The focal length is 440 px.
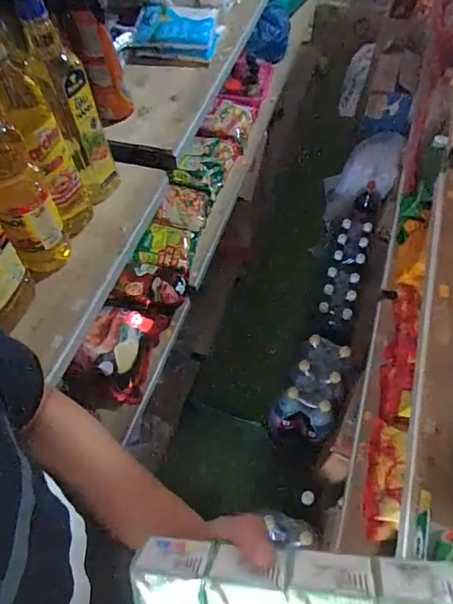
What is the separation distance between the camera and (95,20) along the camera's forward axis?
0.77m

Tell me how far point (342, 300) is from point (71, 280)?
107.8 centimetres

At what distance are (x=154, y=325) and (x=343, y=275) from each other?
0.81 m

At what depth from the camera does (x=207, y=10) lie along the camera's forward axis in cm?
107.4

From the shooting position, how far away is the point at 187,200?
1.27m

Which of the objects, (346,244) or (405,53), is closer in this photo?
(346,244)

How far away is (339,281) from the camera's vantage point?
1.59m

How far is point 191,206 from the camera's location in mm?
1270

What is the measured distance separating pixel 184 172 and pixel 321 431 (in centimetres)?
84.5

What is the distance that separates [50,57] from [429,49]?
1.90m

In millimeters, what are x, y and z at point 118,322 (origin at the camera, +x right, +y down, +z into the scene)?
(-249, 48, 1013)

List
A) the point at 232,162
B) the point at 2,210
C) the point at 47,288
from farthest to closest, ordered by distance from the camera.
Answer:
the point at 232,162 → the point at 47,288 → the point at 2,210

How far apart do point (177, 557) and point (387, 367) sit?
0.79 meters

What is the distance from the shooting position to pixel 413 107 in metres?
1.96

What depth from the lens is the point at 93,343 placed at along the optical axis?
0.97 meters

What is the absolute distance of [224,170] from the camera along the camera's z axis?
142.7 centimetres

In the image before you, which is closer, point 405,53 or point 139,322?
point 139,322

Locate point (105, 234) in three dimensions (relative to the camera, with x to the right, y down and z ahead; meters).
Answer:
(-0.205, -0.114, 0.747)

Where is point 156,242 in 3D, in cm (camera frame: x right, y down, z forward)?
(-19.7, -16.5, 124.7)

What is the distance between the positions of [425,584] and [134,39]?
1.14 m

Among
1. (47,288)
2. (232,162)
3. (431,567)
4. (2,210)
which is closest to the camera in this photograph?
(431,567)

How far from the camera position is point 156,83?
100.7 cm
